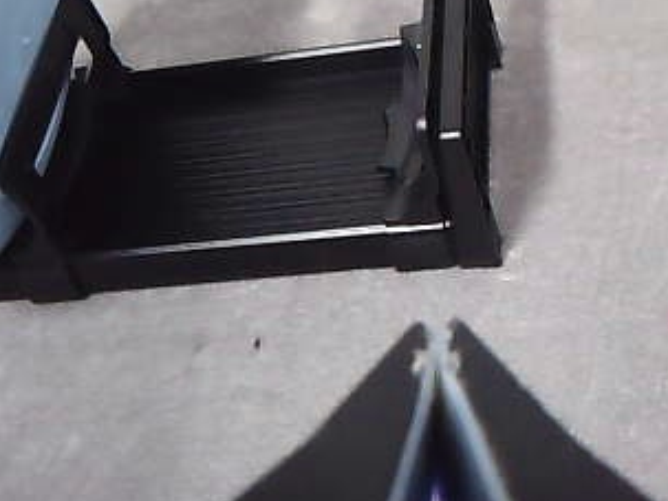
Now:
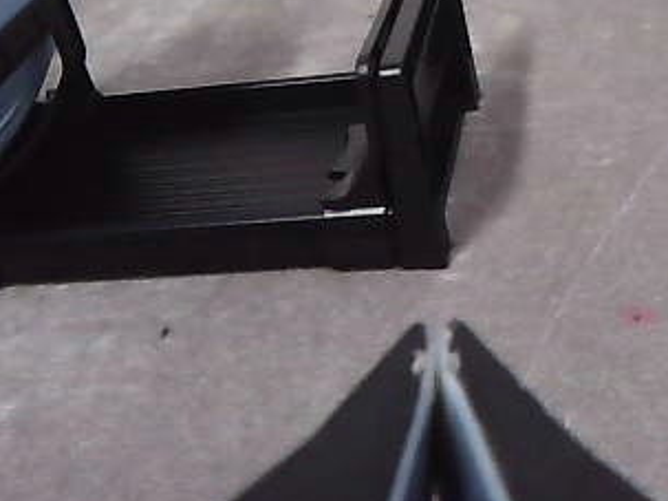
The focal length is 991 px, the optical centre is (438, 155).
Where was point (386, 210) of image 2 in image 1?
[445, 225]
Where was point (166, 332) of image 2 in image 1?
[258, 343]
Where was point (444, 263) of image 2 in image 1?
[498, 261]
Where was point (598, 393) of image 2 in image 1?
[654, 403]
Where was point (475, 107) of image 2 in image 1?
[498, 65]
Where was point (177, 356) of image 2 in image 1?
[275, 370]
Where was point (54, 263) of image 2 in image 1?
[136, 275]
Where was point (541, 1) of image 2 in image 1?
out of view
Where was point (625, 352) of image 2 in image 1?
out of view
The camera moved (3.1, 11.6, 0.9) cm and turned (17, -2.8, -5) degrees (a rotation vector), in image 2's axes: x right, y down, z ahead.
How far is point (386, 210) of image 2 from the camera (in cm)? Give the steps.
In image 1: (445, 225)
Lens distortion: small
Without the rotation = (445, 225) rotated by (-17, 2.8, 5) degrees = (476, 539)
Disparity in y = 539 − 210 = 329 px
Pixels from centre = 539 − 155 = 384 px
Depth = (focal length × move down − pixels from centre × move ahead) ÷ disparity = (991 × 11.6 − 384 × 0.9) ÷ 329 = (11495.6 − 345.6) ÷ 329 = 11150 ÷ 329 = 33.9 cm
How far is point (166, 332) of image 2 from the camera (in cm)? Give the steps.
In image 1: (258, 343)
Lens distortion: small
Without the rotation = (258, 343) rotated by (-17, 2.8, 5) degrees = (261, 656)
Disparity in y = 656 − 332 = 324 px
Pixels from centre = 656 − 155 = 501 px
Depth = (focal length × move down − pixels from centre × move ahead) ÷ disparity = (991 × 11.6 − 501 × 0.9) ÷ 324 = (11495.6 − 450.9) ÷ 324 = 11044.7 ÷ 324 = 34.1 cm
